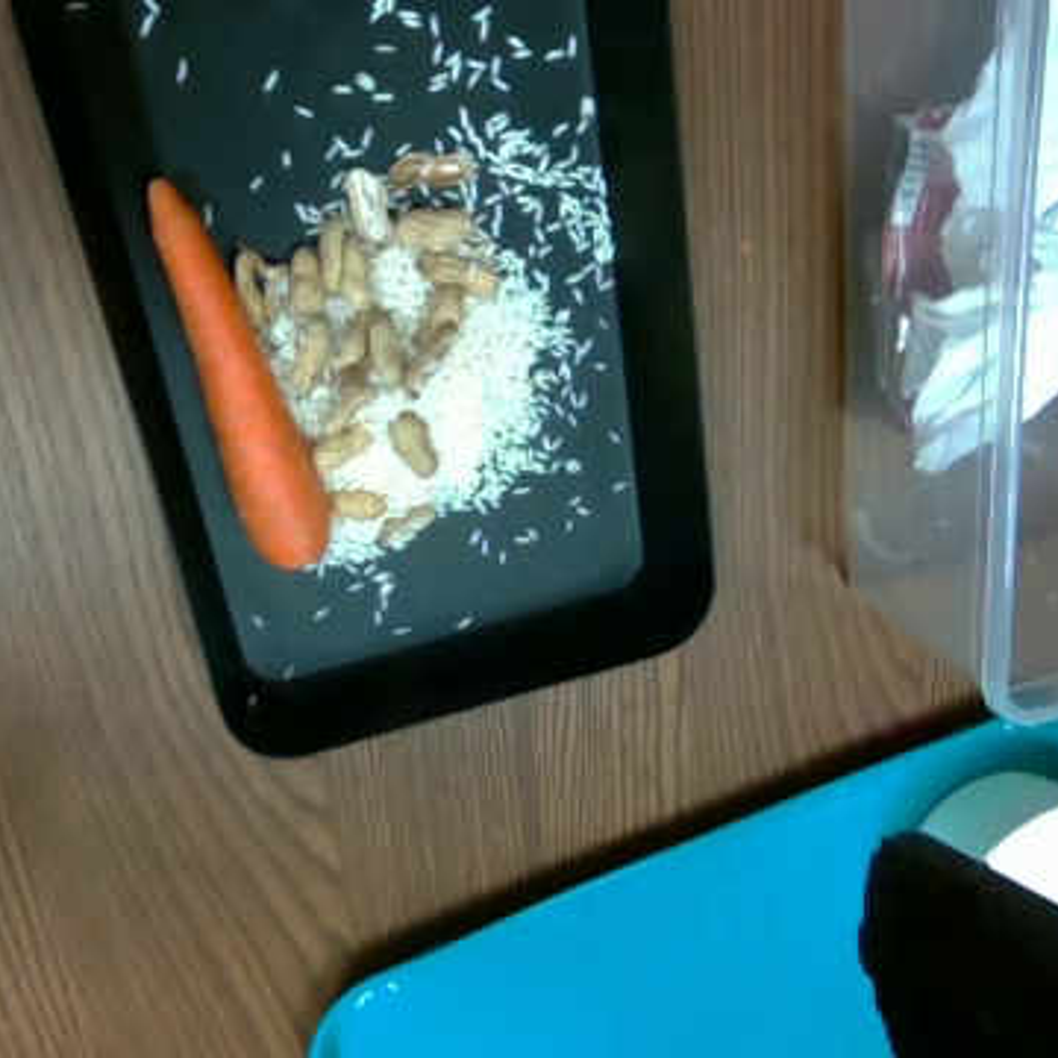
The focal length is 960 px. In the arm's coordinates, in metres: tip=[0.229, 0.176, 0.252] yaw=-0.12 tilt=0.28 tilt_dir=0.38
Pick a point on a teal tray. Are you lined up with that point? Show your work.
Teal tray: pixel (689, 956)
Where the gripper would land: (239, 409)
Gap right in the picture ~ 0.208 m
Gap up in the picture ~ -0.284 m
Picture right, in the arm's axes = (cos(yaw), sin(yaw)) = (cos(-0.12), sin(-0.12)) = (0.993, -0.120)
Picture up, in the arm's axes = (-sin(yaw), cos(yaw)) = (0.120, 0.993)
Move = gap right * picture right + gap up * picture up = 0.208 * (0.993, -0.120) + (-0.284) * (0.120, 0.993) = (0.172, -0.307) m
New position = tip + move = (0.229, 0.176) + (0.172, -0.307) = (0.401, -0.131) m
Distance to move = sqrt(0.172**2 + (-0.307)**2) = 0.352 m
Lined up (within 0.02 m)? 0.352 >= 0.02, so no
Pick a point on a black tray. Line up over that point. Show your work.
Black tray: pixel (571, 606)
Where the gripper would land: (239, 409)
Gap right in the picture ~ 0.132 m
Gap up in the picture ~ -0.090 m
Picture right, in the arm's axes = (cos(yaw), sin(yaw)) = (cos(-0.12), sin(-0.12)) = (0.993, -0.120)
Picture up, in the arm's axes = (-sin(yaw), cos(yaw)) = (0.120, 0.993)
Move = gap right * picture right + gap up * picture up = 0.132 * (0.993, -0.120) + (-0.090) * (0.120, 0.993) = (0.120, -0.105) m
New position = tip + move = (0.229, 0.176) + (0.120, -0.105) = (0.349, 0.071) m
Distance to move = sqrt(0.120**2 + (-0.105)**2) = 0.159 m
Lined up already (within 0.02 m)? 0.159 >= 0.02, so no
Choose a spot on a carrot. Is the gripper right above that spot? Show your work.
Carrot: pixel (277, 489)
Where the gripper would land: (239, 409)
Gap right in the picture ~ 0.011 m
Gap up in the picture ~ -0.027 m
Picture right, in the arm's axes = (cos(yaw), sin(yaw)) = (cos(-0.12), sin(-0.12)) = (0.993, -0.120)
Picture up, in the arm's axes = (-sin(yaw), cos(yaw)) = (0.120, 0.993)
Move = gap right * picture right + gap up * picture up = 0.011 * (0.993, -0.120) + (-0.027) * (0.120, 0.993) = (0.008, -0.028) m
New position = tip + move = (0.229, 0.176) + (0.008, -0.028) = (0.237, 0.148) m
Distance to move = sqrt(0.008**2 + (-0.028)**2) = 0.029 m
Lined up (within 0.02 m)? 0.029 >= 0.02, so no
